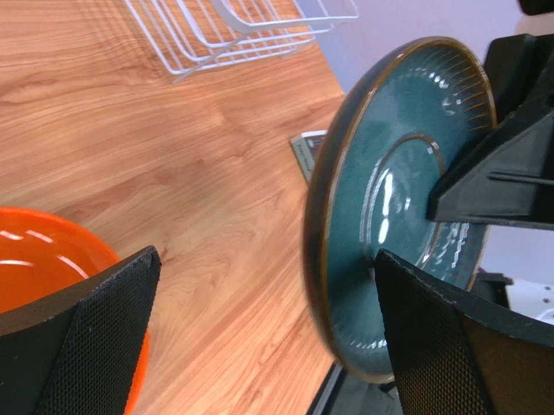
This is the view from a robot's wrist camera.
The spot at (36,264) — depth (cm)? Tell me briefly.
The range from the camera to the spot at (36,264) is 21.8 cm.
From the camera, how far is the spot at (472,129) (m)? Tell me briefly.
From the viewpoint of this photo, the spot at (472,129) is 0.184 m away.
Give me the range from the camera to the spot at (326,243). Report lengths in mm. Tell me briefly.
From the lens, the spot at (326,243) is about 116 mm away.
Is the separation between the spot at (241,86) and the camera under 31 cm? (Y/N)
N
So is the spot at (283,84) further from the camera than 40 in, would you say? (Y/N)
N
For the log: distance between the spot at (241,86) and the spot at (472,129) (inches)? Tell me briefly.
Measured in 3D, the distance from the spot at (241,86) to the spot at (472,129) is 13.0 in.
